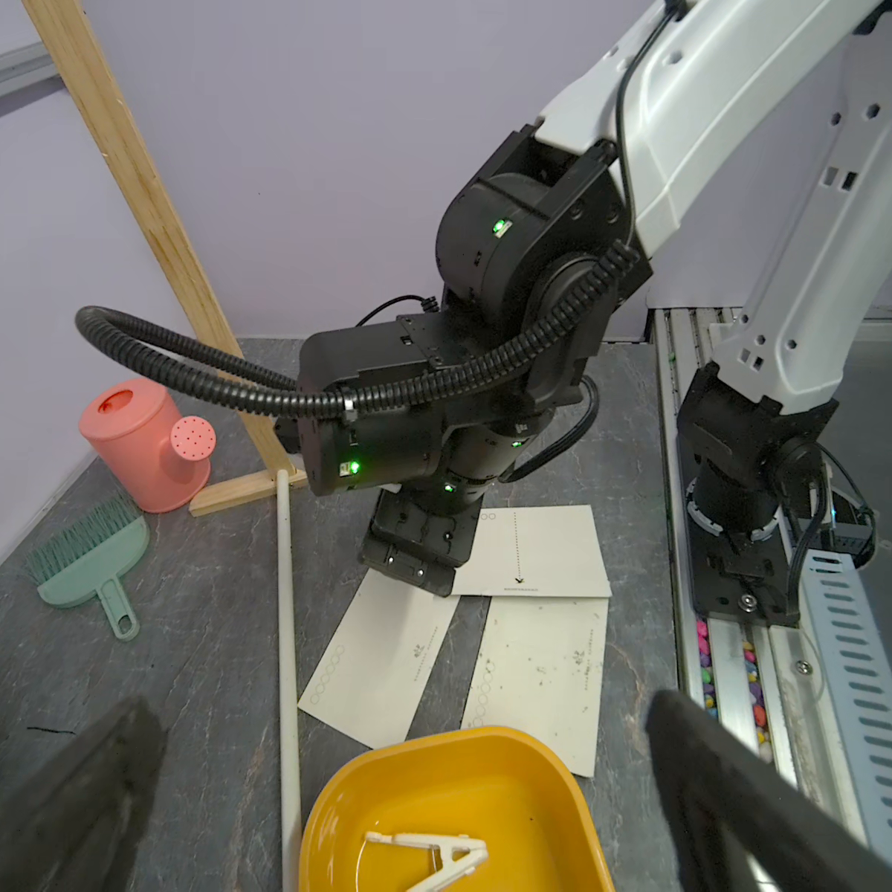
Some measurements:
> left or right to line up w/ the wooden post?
Pretty sure it's left.
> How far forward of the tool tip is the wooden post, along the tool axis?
It's 30.8 cm.
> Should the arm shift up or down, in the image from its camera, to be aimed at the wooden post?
Nudge it up.
